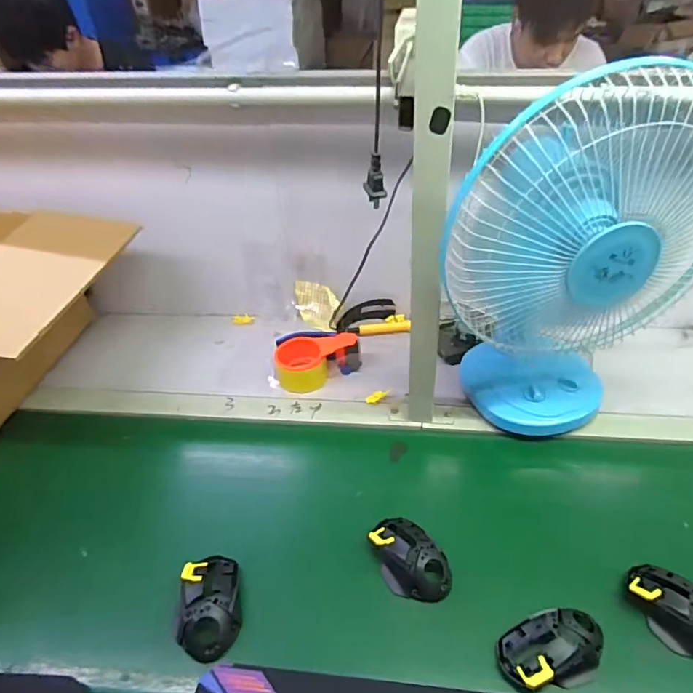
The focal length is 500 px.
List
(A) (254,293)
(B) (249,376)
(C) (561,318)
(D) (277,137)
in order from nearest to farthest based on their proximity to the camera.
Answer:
(C) (561,318), (D) (277,137), (B) (249,376), (A) (254,293)

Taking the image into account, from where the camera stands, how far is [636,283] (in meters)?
0.543

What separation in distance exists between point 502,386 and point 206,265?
0.596 meters

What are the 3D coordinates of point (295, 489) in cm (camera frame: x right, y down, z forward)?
(-7.3, 21.5, 72.5)

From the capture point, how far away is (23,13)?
1431 millimetres

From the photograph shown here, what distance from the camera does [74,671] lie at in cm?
50.4

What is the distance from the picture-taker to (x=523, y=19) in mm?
1377

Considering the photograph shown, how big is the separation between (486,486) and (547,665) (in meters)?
0.347

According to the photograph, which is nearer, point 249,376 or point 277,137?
point 277,137

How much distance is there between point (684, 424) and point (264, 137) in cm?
76.3

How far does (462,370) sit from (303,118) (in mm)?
448

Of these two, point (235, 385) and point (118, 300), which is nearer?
point (235, 385)

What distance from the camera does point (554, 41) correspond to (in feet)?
4.471

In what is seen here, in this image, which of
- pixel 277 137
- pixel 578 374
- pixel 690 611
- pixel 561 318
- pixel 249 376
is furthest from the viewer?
pixel 249 376

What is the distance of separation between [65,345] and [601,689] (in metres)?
1.090

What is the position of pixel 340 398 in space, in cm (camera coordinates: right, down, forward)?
(-0.6, 9.0, 81.2)

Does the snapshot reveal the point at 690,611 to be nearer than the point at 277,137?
Yes

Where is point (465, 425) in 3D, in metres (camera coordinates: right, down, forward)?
(0.184, 0.124, 0.741)

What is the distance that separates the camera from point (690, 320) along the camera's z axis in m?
0.861

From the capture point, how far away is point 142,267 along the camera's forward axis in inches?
39.71

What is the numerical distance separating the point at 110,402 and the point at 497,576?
68.0 centimetres

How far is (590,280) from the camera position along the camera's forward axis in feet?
1.782

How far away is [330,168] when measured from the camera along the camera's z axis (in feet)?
2.792
